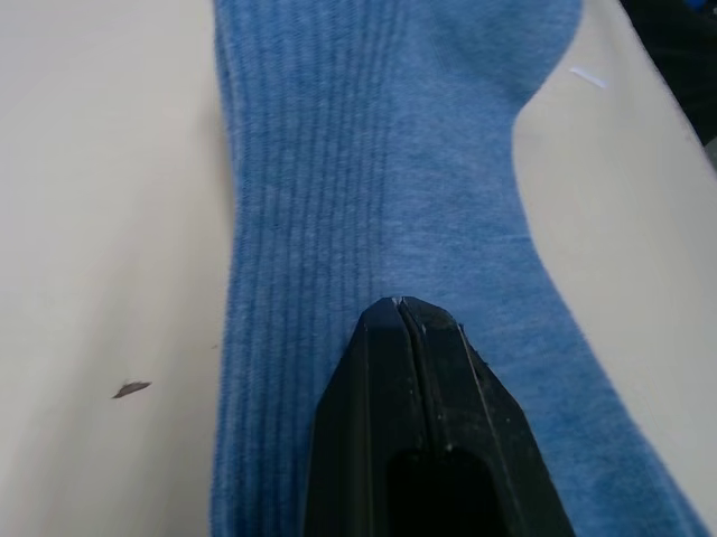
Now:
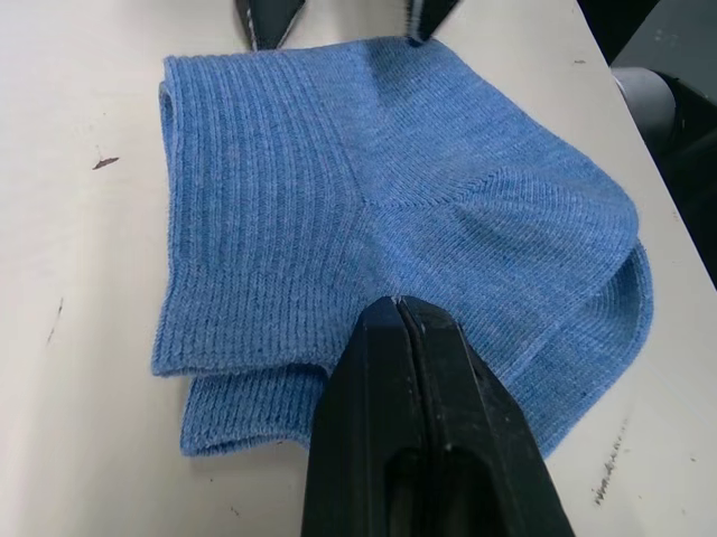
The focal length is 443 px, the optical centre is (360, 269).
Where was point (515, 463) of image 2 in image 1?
on the gripper
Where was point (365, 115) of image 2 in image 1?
hidden
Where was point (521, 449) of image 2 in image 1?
on the gripper
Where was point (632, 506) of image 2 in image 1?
out of view
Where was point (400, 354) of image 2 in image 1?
on the gripper
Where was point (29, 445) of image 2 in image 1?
out of view
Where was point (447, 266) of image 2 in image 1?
hidden
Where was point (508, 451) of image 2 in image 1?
on the gripper
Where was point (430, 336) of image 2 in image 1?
on the gripper
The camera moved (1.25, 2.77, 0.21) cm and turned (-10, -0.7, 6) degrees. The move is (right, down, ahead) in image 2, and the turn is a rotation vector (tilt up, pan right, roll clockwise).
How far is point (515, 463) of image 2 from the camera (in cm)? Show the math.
Match in image 1: it moves with the camera, so can't triangulate
Estimated depth ≈ 5.6 cm
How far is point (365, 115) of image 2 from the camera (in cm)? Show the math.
Match in image 1: hidden, so can't triangulate
Estimated depth ≈ 12.2 cm
